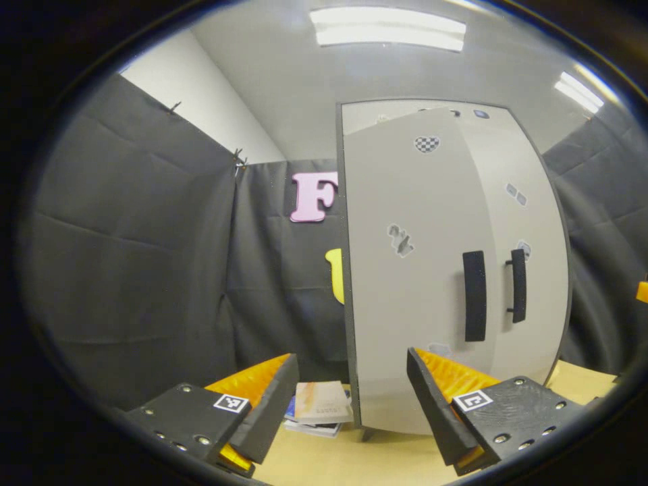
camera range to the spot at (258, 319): 976 mm
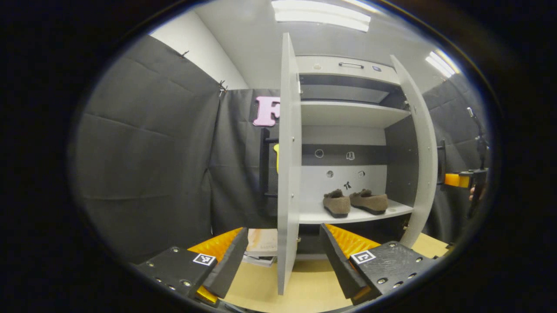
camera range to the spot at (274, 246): 597 mm
